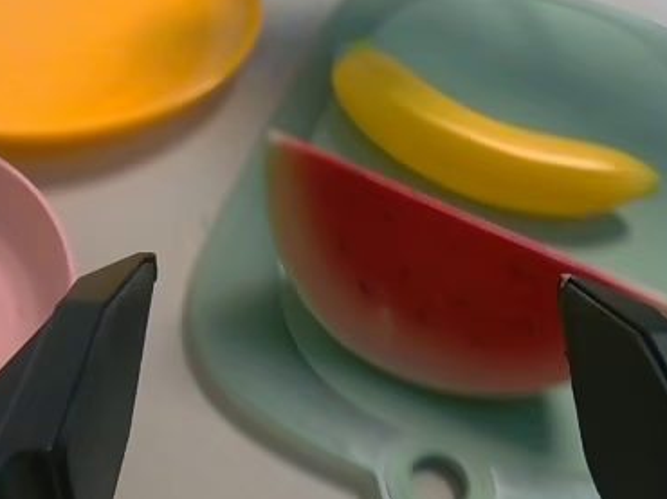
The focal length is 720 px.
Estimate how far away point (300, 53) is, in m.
0.344
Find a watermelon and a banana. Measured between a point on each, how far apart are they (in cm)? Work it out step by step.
Watermelon: at (424, 287), depth ≈ 20.1 cm
Banana: at (511, 168), depth ≈ 26.0 cm
Offset across the image ≈ 5.9 cm
Depth offset = 26.0 − 20.1 = 5.9 cm
Total distance = √(offset across the image² + depth offset²) = √(5.9² + 5.9²) = 8.3 cm
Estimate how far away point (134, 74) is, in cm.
32.1
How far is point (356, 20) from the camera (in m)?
0.362
